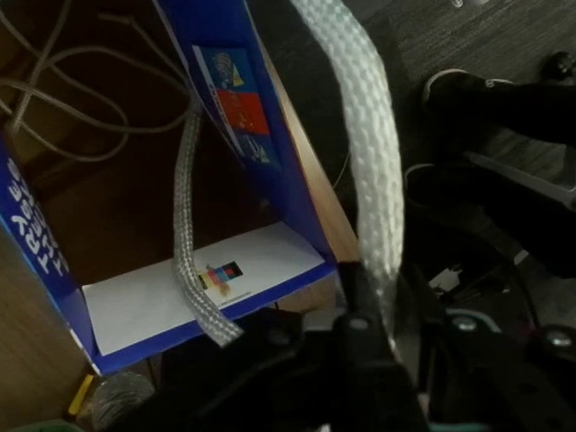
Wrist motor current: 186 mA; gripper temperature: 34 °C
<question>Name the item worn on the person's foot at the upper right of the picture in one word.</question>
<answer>Shoe</answer>
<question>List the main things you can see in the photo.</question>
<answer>rope, open box, shoes, gripper</answer>
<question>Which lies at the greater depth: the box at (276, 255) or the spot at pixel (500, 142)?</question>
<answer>the spot at pixel (500, 142)</answer>
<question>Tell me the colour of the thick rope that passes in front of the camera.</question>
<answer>The thick rope is white.</answer>
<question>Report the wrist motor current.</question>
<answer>186 mA</answer>
